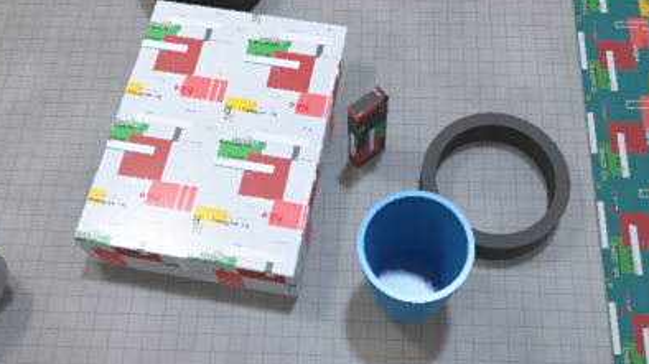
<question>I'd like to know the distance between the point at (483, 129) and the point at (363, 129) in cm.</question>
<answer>9</answer>
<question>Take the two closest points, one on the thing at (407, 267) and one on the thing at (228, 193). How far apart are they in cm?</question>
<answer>4</answer>
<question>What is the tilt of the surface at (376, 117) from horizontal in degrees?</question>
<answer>90</answer>
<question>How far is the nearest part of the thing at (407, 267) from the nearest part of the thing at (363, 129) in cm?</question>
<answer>6</answer>
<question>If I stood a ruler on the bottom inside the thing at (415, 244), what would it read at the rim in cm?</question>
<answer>8</answer>
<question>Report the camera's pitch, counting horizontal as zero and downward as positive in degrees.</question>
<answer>66</answer>
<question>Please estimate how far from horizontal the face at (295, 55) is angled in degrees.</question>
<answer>0</answer>
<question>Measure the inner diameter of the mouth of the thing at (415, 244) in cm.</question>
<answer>6</answer>
